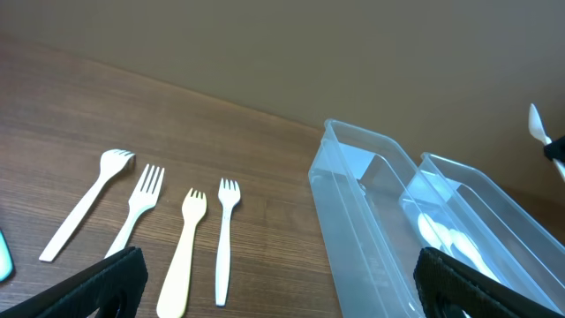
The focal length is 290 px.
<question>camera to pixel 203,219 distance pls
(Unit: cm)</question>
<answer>32.0 centimetres</answer>
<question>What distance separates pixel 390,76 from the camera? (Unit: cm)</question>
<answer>59.8 centimetres</answer>
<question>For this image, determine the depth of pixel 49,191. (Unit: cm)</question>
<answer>28.0 centimetres</answer>
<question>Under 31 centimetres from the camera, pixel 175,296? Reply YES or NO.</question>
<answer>YES</answer>
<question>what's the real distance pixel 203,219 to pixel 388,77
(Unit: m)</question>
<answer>0.482 metres</answer>
